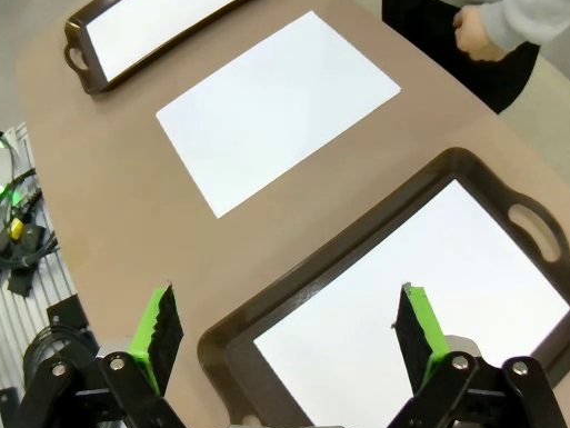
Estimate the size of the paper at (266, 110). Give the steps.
True span ≈ 29.6 cm
Opposite edges: (186, 166), (355, 49)
Span in pixels = √((355 − 186)² + (166 − 49)²) = 206 px
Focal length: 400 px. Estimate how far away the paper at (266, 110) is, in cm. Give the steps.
Distance = focal length × true span ÷ span in pixels = 400 × 29.6 ÷ 206 = 57.5 cm
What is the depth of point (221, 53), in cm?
61.2
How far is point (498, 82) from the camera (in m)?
0.713
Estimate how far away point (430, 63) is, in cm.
53.1
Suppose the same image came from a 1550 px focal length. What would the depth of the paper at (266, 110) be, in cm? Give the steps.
Distance = focal length × true span ÷ span in pixels = 1550 × 29.6 ÷ 206 = 222.7 cm
